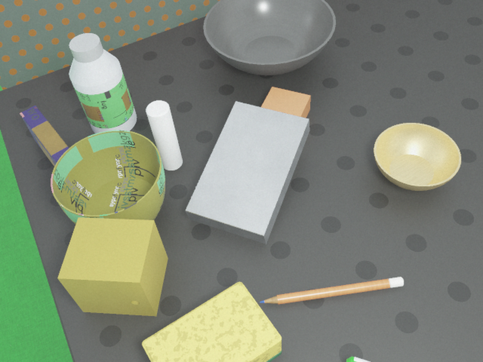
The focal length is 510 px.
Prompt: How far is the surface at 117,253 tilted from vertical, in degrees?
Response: 90

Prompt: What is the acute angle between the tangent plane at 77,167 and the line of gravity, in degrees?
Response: 7

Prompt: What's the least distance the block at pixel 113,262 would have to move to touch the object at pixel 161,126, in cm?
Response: 10.2

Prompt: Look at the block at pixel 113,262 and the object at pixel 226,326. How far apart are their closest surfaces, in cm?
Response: 2.7

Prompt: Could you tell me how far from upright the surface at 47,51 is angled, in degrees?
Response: 0

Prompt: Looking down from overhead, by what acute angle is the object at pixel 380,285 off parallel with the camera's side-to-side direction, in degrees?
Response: 7

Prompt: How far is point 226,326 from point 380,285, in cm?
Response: 13.8

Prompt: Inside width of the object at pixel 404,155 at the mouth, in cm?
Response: 7.7

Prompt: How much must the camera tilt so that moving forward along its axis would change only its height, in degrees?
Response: 38

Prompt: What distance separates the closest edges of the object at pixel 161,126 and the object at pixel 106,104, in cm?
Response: 6.2

